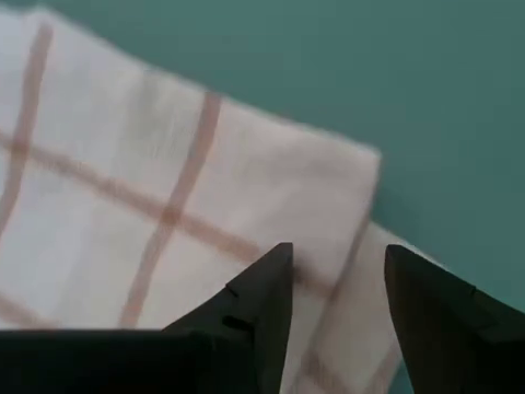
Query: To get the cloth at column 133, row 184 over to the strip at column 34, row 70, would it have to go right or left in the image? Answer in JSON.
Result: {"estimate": "left"}
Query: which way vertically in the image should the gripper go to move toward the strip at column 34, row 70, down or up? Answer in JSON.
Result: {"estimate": "up"}
